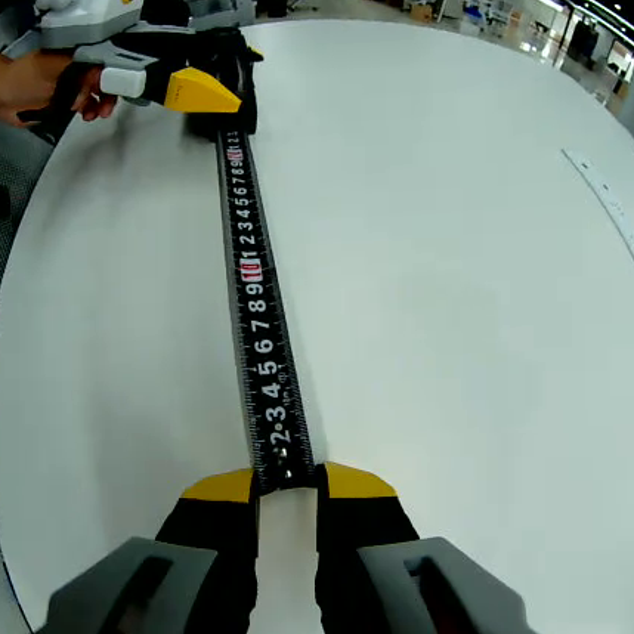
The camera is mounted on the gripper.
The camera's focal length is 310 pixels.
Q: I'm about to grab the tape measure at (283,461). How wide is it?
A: 2.1 cm
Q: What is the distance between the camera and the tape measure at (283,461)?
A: 10.7 cm
